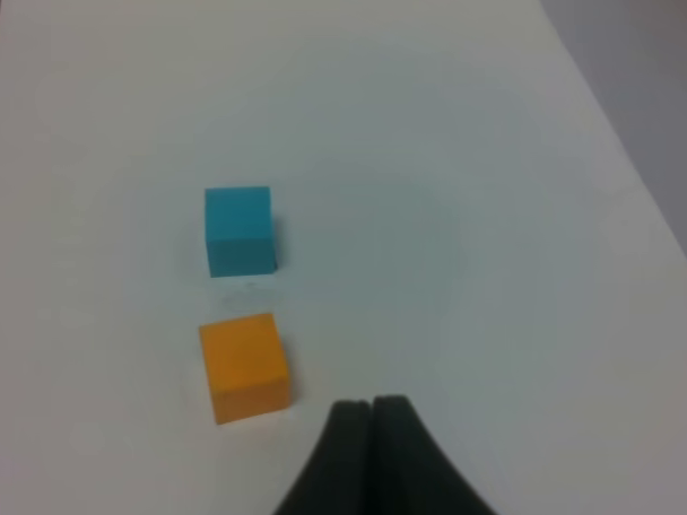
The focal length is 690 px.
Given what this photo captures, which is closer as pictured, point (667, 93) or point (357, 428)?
point (357, 428)

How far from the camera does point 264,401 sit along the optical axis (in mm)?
370

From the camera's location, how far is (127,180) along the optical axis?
48.5cm

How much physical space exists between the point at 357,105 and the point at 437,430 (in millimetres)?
280

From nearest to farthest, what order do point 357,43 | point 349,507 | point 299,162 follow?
point 349,507 < point 299,162 < point 357,43

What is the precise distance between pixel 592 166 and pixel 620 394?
0.197 meters

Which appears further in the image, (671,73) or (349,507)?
(671,73)

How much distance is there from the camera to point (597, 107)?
581 millimetres

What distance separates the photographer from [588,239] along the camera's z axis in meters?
0.486

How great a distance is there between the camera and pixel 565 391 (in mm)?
409

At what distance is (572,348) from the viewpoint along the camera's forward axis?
428 mm

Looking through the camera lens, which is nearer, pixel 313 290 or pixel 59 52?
pixel 313 290

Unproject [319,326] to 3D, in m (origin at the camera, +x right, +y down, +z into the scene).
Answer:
(-0.015, 0.043, 0.423)

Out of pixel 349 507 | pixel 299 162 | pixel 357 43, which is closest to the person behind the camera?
pixel 349 507

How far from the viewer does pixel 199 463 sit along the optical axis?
14.34 inches

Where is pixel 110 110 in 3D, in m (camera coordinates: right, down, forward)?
(-0.177, -0.112, 0.527)

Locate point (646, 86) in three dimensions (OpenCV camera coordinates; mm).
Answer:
(237, -134, 545)

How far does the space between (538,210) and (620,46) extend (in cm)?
17.7

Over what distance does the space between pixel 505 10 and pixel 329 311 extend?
1.271ft

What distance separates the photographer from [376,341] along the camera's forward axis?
42.0 cm

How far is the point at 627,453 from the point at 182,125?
37.5 cm

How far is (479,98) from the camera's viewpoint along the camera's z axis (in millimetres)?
574

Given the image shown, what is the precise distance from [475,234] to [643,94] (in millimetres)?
197
